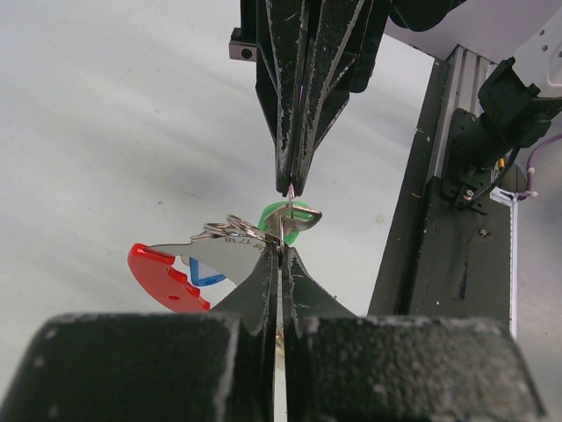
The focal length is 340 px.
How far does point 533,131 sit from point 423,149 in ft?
0.48

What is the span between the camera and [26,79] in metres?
0.41

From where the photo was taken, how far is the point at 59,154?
36.6 cm

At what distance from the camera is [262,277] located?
0.11m

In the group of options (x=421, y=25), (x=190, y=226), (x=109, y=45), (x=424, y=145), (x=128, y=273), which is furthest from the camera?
(x=424, y=145)

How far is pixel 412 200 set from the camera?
1.521 feet

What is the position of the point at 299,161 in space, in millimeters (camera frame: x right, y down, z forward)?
(6, -21, 139)

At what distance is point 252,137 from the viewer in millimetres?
439

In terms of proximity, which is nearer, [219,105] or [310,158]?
[310,158]

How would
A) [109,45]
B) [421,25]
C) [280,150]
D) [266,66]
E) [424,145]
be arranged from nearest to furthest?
[280,150]
[266,66]
[421,25]
[109,45]
[424,145]

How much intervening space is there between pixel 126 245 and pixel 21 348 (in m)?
0.11

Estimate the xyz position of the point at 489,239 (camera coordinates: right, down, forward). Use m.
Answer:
(0.267, 0.034, 0.442)

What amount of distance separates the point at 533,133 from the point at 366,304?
0.28m

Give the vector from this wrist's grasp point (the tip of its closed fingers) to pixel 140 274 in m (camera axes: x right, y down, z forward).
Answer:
(-0.074, 0.014, 0.031)

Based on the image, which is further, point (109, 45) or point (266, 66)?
point (109, 45)

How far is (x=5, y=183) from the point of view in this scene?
13.28 inches

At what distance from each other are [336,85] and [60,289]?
0.29 metres

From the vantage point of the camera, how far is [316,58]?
0.13 m

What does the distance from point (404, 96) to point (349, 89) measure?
43.5cm

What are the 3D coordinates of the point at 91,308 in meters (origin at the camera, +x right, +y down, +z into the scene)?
(-0.169, 0.083, 0.300)

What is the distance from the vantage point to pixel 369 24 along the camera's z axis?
16.4 cm

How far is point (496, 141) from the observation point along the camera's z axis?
45.0 cm

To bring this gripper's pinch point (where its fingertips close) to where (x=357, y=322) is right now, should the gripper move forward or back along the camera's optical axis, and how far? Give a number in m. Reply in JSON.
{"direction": "back", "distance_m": 0.115}

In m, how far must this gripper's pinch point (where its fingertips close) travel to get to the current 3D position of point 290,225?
0.02

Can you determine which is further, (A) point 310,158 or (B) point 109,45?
(B) point 109,45

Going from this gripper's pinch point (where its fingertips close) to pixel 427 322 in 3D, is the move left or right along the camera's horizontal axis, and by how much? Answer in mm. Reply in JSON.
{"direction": "right", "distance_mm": 16}

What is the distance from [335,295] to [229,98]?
11.59 inches
